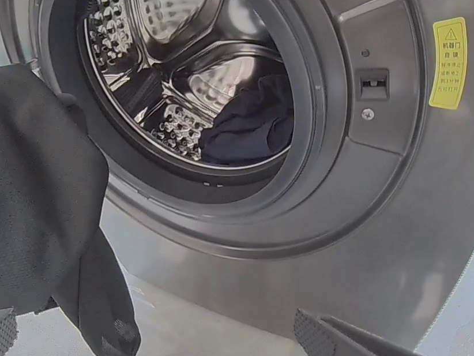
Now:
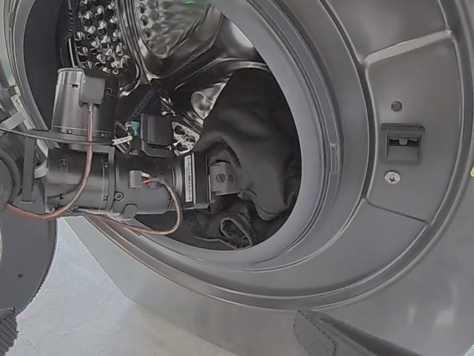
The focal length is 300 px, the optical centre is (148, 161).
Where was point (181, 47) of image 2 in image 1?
[182, 32]
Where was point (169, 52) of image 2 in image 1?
[170, 38]
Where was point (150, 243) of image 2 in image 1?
[155, 208]
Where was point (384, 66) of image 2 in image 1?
[354, 22]
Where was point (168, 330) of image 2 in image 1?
[171, 303]
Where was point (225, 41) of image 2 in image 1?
[222, 26]
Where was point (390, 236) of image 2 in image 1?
[372, 170]
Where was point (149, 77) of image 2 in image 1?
[151, 61]
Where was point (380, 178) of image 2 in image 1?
[358, 115]
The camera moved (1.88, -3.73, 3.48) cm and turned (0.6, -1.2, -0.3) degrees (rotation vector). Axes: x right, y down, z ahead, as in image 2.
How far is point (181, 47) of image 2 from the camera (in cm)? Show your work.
Same point in image 1: (182, 32)
Lens distortion: too large to triangulate
Estimated depth ≈ 50.6 cm
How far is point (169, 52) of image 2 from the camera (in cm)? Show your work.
Same point in image 1: (170, 38)
Lens distortion: too large to triangulate
Estimated depth ≈ 53.4 cm
